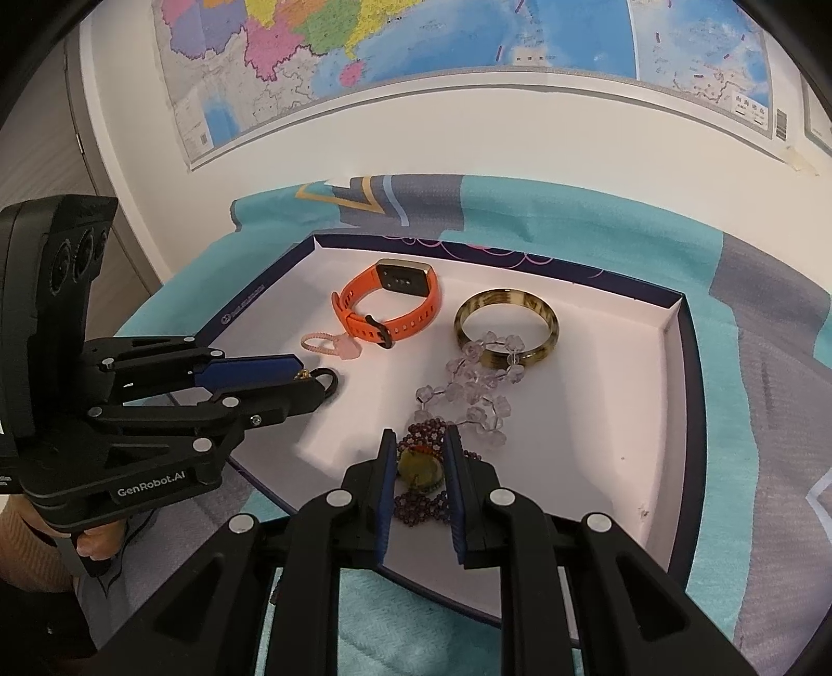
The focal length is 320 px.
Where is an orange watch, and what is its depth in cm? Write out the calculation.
Pixel: (397, 275)
Edges: (345, 328), (434, 274)
Apparent size = sqrt((434 - 345)^2 + (328 - 274)^2) = 104 px
Physical size: about 6.6 cm
Distance = focal length * physical size / apparent size = 320 * 6.6 / 104 = 20.3 cm
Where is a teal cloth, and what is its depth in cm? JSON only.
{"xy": [391, 629], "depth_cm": 9.1}
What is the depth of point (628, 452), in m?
0.121
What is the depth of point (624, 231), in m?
0.215
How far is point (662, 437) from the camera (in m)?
0.120
